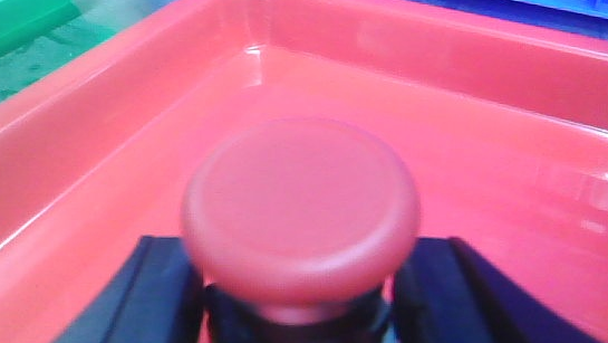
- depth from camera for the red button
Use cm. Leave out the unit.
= 8.6
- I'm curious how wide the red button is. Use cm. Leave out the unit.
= 3.7
